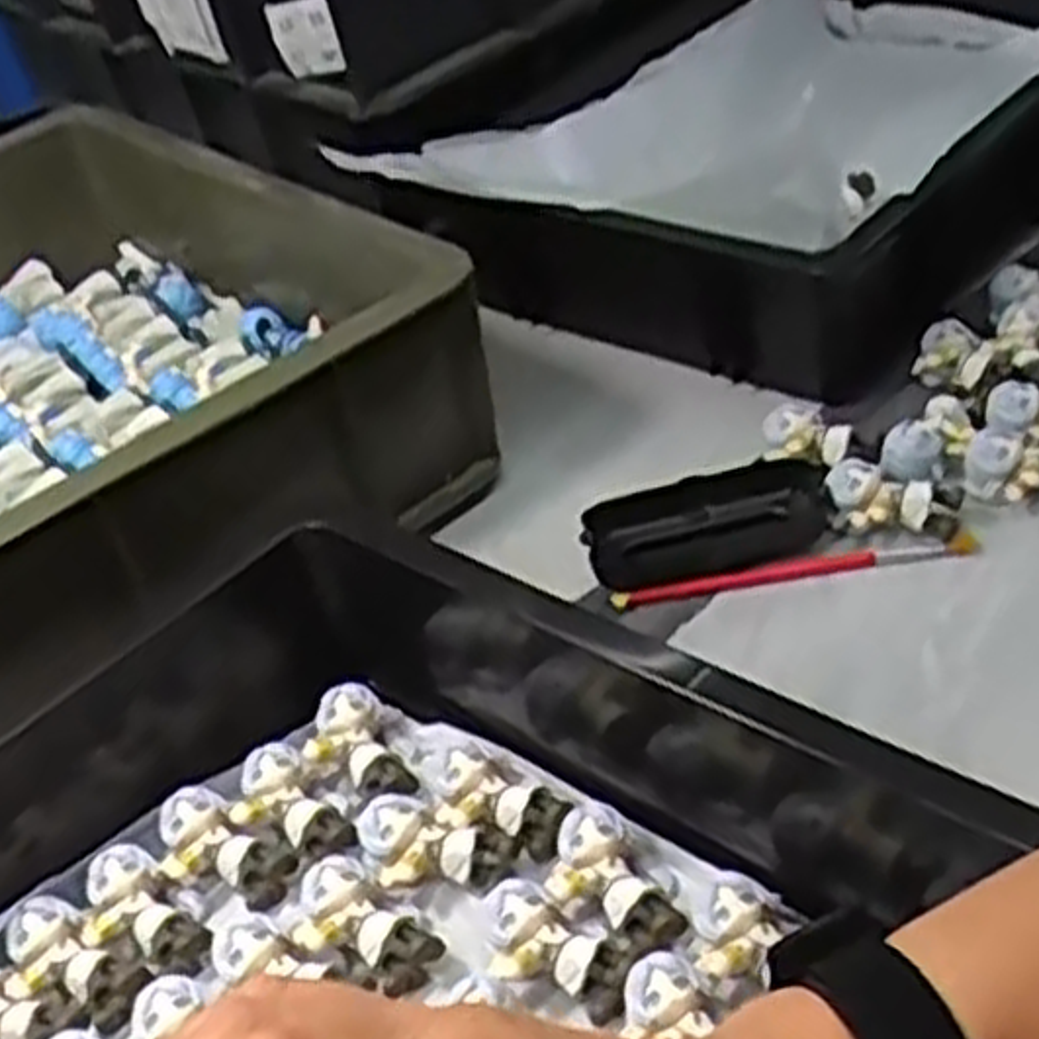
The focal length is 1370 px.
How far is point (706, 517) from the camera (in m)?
0.605
